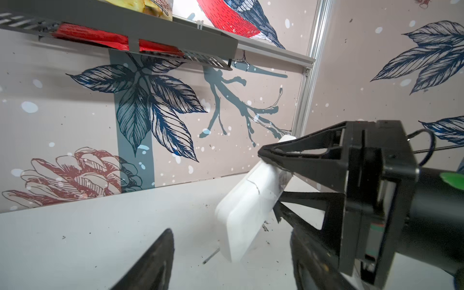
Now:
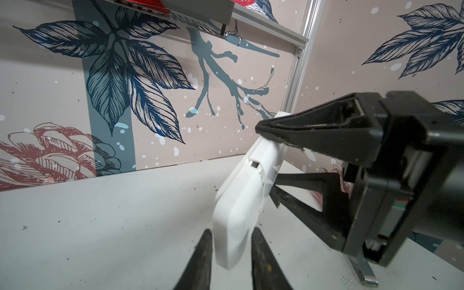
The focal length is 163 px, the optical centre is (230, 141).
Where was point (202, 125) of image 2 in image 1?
[215, 144]
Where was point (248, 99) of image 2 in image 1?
[258, 118]
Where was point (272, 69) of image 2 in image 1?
[281, 89]
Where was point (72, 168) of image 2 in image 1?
[102, 185]
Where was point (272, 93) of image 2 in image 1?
[282, 111]
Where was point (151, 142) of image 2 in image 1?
[168, 161]
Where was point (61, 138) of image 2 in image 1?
[95, 159]
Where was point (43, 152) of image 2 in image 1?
[80, 171]
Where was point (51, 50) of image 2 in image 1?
[91, 89]
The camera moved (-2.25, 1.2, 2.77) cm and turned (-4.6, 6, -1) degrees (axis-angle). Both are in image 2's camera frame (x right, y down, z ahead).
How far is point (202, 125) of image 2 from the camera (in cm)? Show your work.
Same point in image 1: (215, 144)
Lens distortion: small
Without the rotation = (215, 144) rotated by (4.6, -6, 1) degrees = (198, 130)
Parallax in y = 130 − 125 = 5 px, too small to triangulate
Depth by eye ≈ 54.6 cm
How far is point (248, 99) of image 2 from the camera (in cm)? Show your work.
Same point in image 1: (258, 118)
Lens distortion: small
Without the rotation = (258, 118) rotated by (4.6, -6, 1) degrees = (241, 105)
Parallax in x = 241 − 248 = -7 px, too small to triangulate
Depth by eye ≈ 60.9 cm
